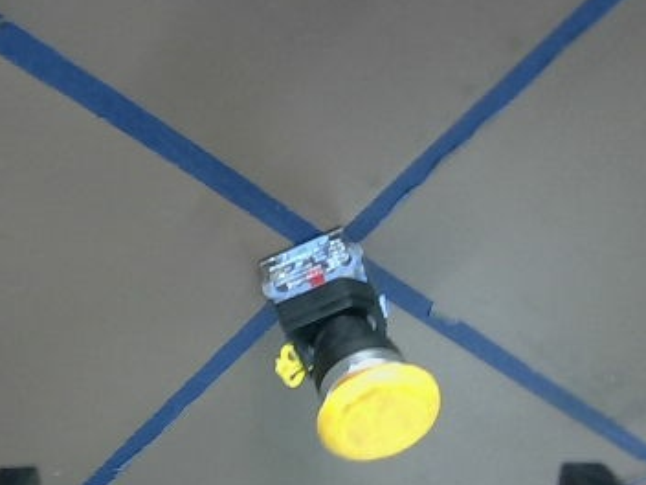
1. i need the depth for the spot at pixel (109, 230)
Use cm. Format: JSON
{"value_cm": 27.9}
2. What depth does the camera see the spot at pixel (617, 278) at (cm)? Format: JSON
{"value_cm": 36.3}
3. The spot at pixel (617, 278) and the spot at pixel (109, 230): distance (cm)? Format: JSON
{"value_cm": 20.8}
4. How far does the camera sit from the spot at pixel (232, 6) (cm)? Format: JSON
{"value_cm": 24.5}
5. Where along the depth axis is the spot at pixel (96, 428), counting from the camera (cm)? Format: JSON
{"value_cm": 33.2}
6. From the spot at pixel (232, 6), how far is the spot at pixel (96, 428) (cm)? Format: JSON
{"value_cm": 17.8}
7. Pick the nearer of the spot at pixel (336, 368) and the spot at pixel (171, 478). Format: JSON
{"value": "spot at pixel (336, 368)"}
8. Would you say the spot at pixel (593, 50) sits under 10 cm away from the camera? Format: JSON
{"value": false}
